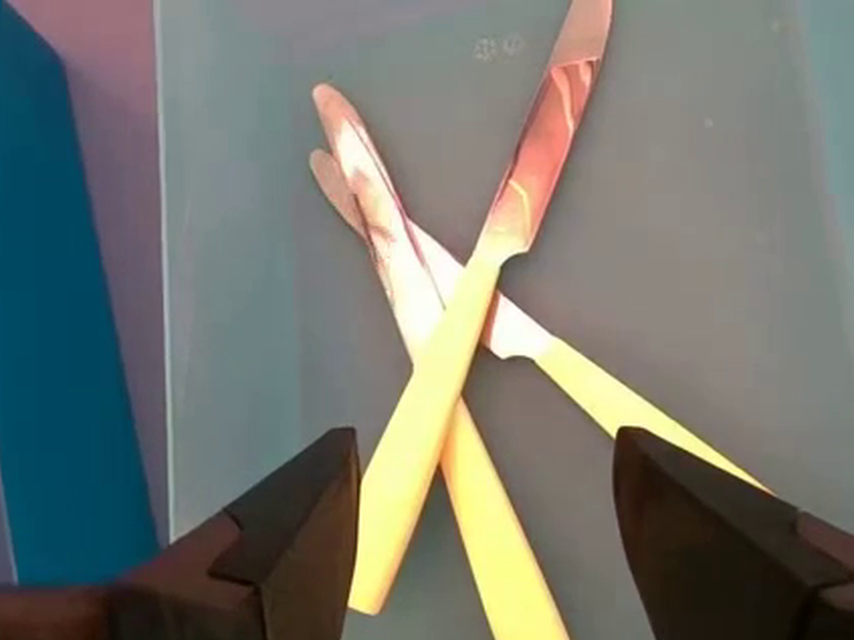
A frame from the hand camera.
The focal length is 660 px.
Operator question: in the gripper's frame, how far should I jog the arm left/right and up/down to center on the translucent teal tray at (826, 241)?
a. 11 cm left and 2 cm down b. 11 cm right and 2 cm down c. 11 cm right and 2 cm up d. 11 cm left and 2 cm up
c
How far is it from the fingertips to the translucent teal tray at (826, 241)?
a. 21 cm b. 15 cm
b
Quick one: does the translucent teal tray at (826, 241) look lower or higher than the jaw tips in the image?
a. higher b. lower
a
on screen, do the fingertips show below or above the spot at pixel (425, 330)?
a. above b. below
b
